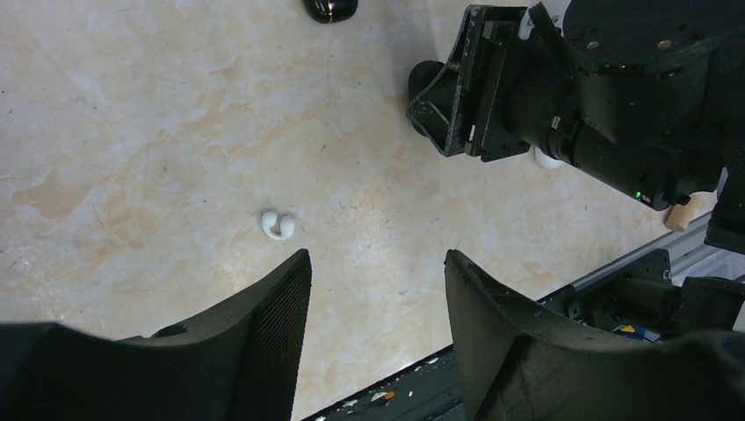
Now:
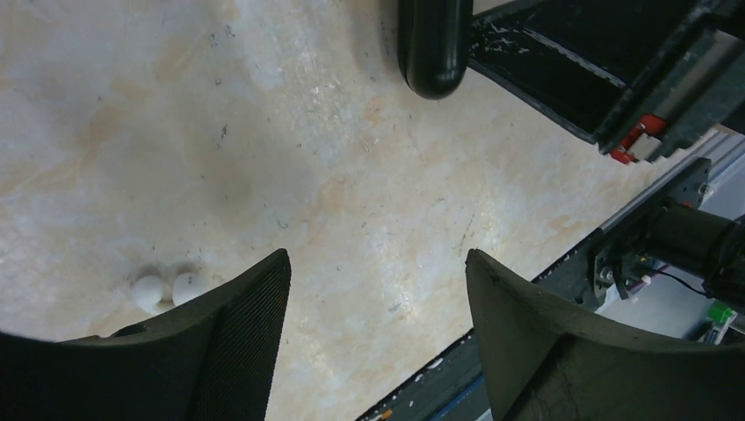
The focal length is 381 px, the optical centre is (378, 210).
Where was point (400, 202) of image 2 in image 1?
[410, 212]
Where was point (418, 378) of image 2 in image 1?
[417, 369]
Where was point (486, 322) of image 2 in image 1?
on the gripper
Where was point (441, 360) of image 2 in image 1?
[436, 358]
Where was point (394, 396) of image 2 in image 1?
[396, 378]
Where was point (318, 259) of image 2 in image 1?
[357, 235]
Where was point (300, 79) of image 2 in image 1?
[363, 130]
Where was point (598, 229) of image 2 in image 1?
[570, 285]
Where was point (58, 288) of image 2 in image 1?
[231, 206]
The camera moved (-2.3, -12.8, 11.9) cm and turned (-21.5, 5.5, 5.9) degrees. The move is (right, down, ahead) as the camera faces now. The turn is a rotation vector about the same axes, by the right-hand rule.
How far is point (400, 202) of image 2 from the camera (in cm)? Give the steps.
In image 1: (410, 212)
Lens distortion: small
Corrected for the turn = (410, 212) rotated by (21.5, -5.5, -5.9) degrees = (366, 61)
Disparity in y = 61 - 202 = -141 px
Pixels from centre = 61 - 210 = -149 px
Depth = (focal length · move down - pixels from centre · move ahead) / disparity = (381 · (-12.8) - (-149) · 11.9) / (-141) = (-4876.8 - (-1773.1)) / (-141) = -3103.7 / (-141) = 22.0 cm
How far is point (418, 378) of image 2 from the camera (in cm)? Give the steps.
In image 1: (417, 369)
Lens distortion: small
Corrected for the turn = (417, 369) rotated by (21.5, -5.5, -5.9) degrees = (386, 215)
Disparity in y = 215 - 378 = -163 px
Pixels from centre = 215 - 210 = 5 px
Depth = (focal length · move down - pixels from centre · move ahead) / disparity = (381 · (-12.8) - 5 · 11.9) / (-163) = (-4876.8 - 59.5) / (-163) = -4936.3 / (-163) = 30.3 cm
